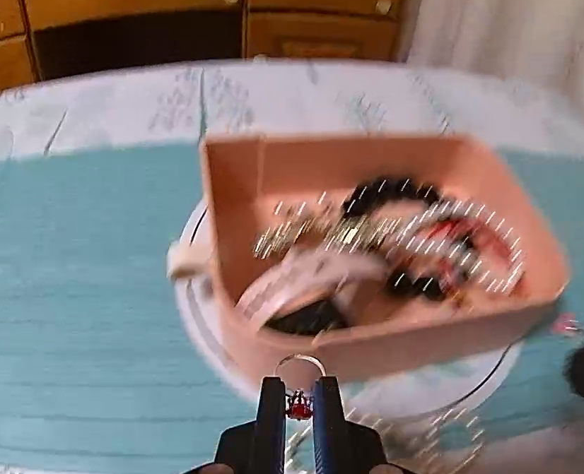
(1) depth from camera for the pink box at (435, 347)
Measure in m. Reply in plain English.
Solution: I'd estimate 0.183 meters.
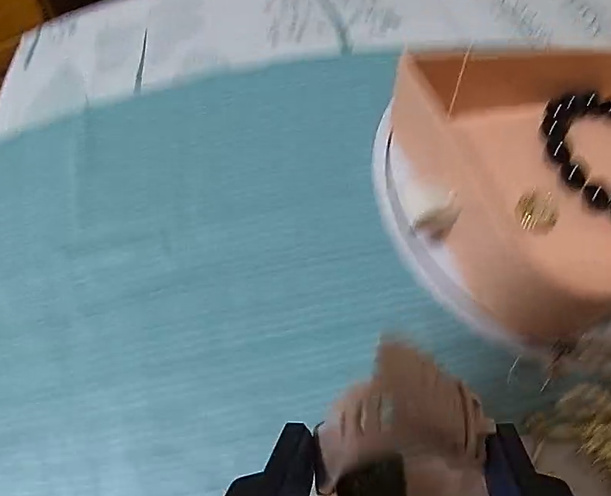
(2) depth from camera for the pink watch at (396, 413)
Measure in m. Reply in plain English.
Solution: I'd estimate 0.096 meters.
